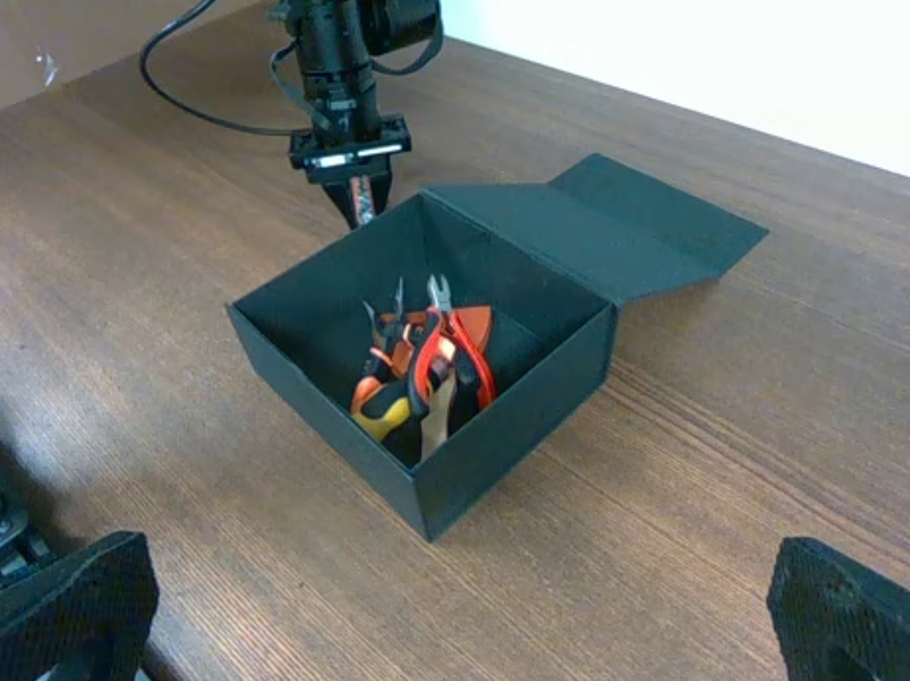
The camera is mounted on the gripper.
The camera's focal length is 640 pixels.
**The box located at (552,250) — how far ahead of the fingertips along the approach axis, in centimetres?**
38 centimetres.

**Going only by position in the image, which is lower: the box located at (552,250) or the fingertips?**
The fingertips.

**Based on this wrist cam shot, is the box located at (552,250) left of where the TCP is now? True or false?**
False.

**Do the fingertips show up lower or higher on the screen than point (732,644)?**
Higher.

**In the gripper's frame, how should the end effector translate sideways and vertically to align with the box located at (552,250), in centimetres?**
Right by 6 centimetres / down by 7 centimetres.

